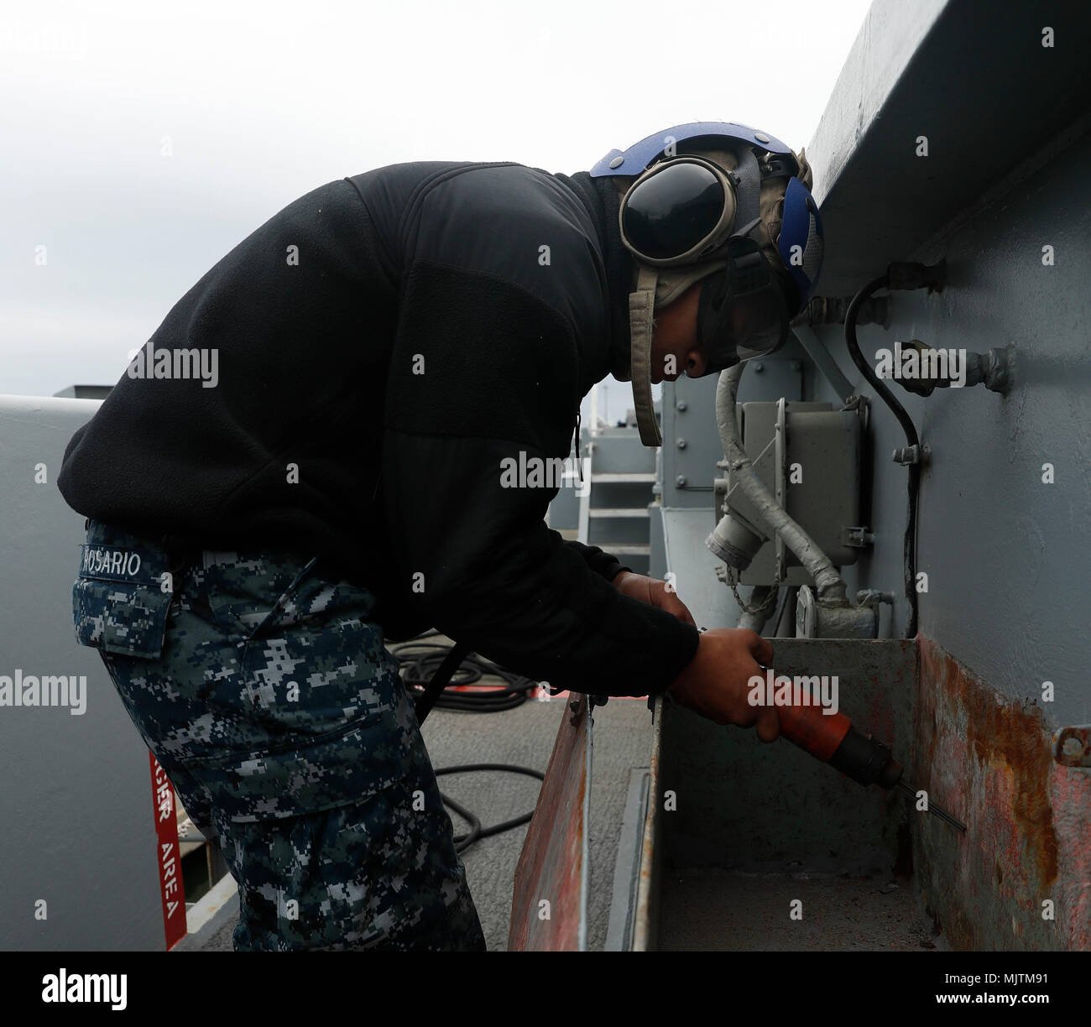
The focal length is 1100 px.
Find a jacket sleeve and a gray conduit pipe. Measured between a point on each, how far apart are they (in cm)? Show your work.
Jacket sleeve: at (502, 491), depth ≈ 86.9 cm
Gray conduit pipe: at (764, 496), depth ≈ 152.1 cm
Offset across the image ≈ 33.9 cm
Depth offset = 152.1 - 86.9 = 65.2 cm
Total distance = √(offset across the image² + depth offset²) = √(33.9² + 65.2²) = 73.5 cm
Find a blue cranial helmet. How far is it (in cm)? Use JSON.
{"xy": [715, 241], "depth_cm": 99.7}
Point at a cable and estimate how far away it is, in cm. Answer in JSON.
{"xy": [906, 429], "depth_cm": 130.1}
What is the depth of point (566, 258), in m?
0.92
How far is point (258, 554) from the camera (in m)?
0.95
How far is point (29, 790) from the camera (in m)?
1.29
